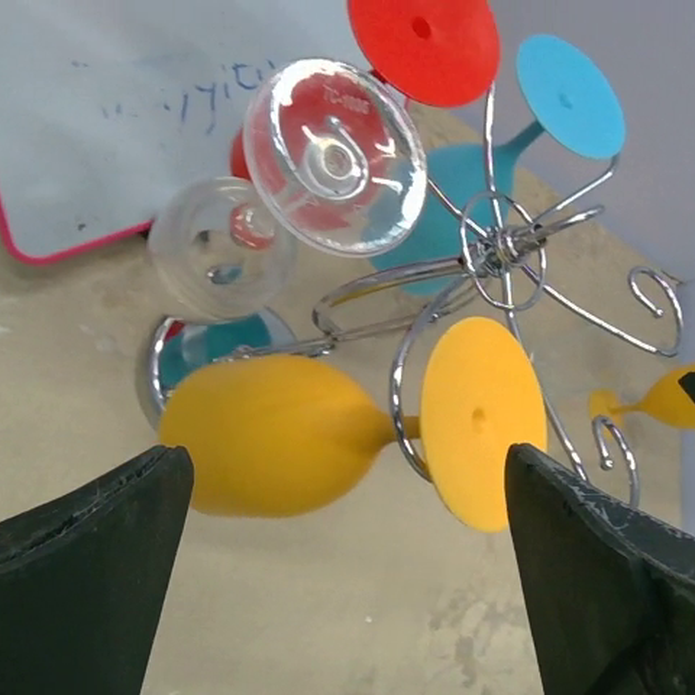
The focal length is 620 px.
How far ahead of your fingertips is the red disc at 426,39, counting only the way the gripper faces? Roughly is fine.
About 8 inches.
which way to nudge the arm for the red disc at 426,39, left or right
Right.
